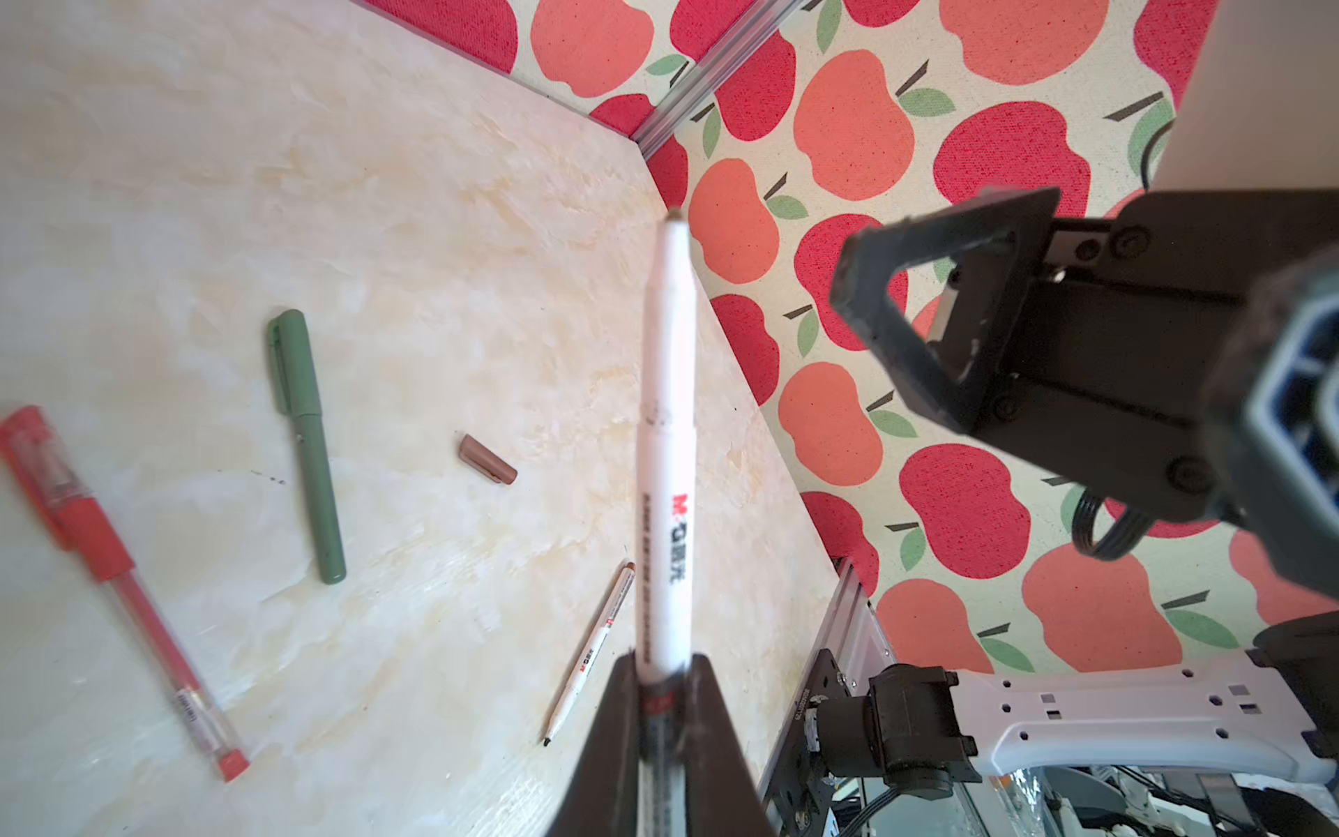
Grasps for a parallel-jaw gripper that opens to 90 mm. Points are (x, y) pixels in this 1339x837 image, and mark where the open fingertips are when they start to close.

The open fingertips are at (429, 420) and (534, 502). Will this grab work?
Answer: Yes

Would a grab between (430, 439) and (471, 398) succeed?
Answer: No

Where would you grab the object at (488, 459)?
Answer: [[474, 484], [494, 445]]

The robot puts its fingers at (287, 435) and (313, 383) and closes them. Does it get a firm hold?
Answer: No

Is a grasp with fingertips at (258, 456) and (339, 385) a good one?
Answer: No

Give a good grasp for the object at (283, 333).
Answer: [[262, 437], [347, 428]]

